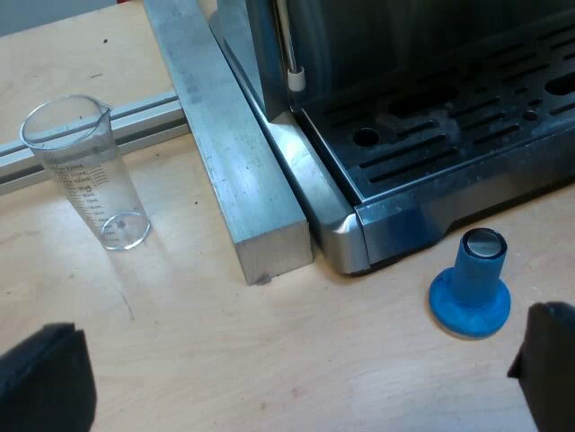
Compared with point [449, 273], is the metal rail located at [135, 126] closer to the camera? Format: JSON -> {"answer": false}
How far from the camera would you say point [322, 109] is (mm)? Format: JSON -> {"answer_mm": 423}
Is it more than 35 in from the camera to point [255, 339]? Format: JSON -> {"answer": false}
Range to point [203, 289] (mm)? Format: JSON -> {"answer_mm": 405}
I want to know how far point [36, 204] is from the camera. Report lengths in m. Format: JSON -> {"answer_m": 0.485}
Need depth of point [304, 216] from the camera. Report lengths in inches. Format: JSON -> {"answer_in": 14.5}
